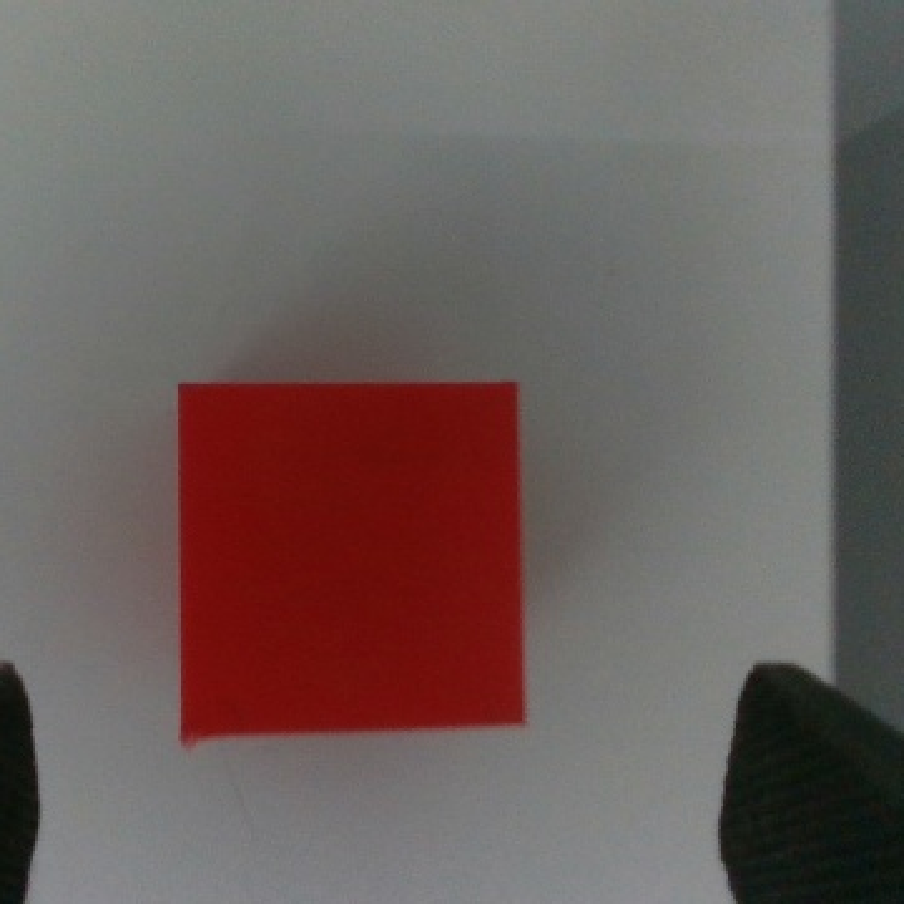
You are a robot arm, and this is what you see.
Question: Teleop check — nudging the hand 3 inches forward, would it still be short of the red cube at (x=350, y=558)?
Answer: No

